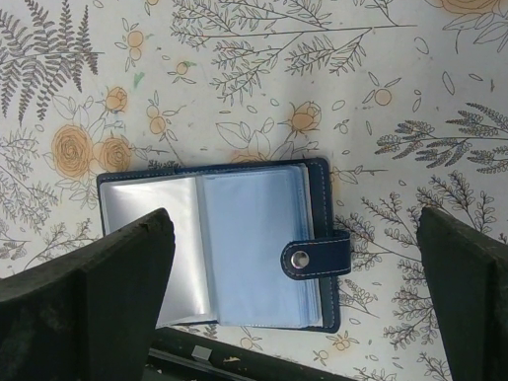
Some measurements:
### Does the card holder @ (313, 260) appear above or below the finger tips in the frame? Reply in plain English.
In the frame, the card holder @ (313, 260) is below the finger tips.

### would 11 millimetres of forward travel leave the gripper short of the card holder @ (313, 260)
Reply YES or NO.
YES

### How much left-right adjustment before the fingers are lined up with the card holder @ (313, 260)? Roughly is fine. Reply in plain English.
9 millimetres to the right.

